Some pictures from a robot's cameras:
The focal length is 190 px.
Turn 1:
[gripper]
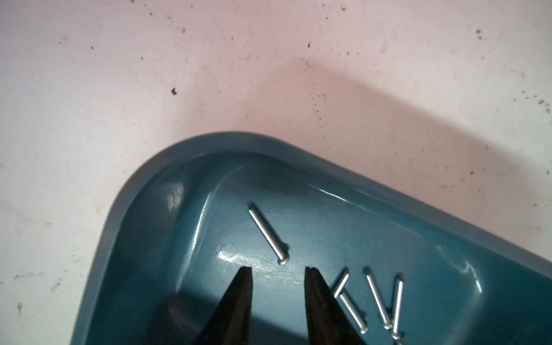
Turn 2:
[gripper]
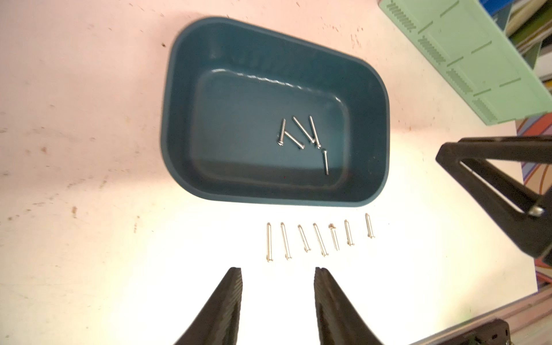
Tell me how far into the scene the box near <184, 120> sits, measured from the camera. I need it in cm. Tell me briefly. 21.2 cm from the camera.
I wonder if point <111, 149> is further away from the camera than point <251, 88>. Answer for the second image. No
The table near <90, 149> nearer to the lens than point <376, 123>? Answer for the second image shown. Yes
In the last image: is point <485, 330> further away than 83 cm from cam No
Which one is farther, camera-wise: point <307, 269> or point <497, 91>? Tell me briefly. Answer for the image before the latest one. I'd go with point <497, 91>.
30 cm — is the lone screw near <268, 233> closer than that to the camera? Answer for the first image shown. Yes
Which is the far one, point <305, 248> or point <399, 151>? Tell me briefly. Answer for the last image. Farther: point <399, 151>
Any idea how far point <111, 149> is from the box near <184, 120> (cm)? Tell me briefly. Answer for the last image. Approximately 8.2 cm.
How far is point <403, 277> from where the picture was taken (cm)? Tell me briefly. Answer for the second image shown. Maybe 30.4 cm.
